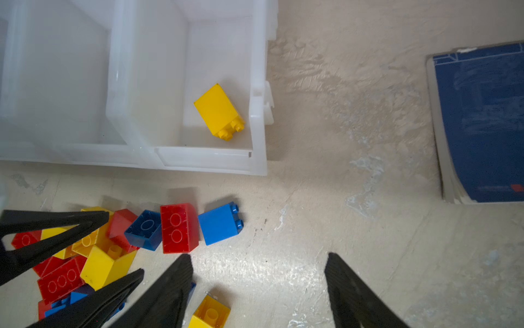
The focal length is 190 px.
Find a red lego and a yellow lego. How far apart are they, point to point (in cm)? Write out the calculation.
Red lego: at (179, 216), depth ≈ 20.1 cm
Yellow lego: at (224, 122), depth ≈ 18.0 cm
Gap across the image ≈ 10.7 cm
Depth gap = 20.1 - 18.0 = 2.1 cm
Distance = sqrt(gap across the image^2 + depth gap^2) = sqrt(10.7^2 + 2.1^2) = 10.9 cm
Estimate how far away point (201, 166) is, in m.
0.181
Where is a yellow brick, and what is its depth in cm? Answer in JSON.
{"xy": [106, 267], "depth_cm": 20.1}
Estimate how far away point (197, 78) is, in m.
0.220
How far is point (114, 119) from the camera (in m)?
0.151
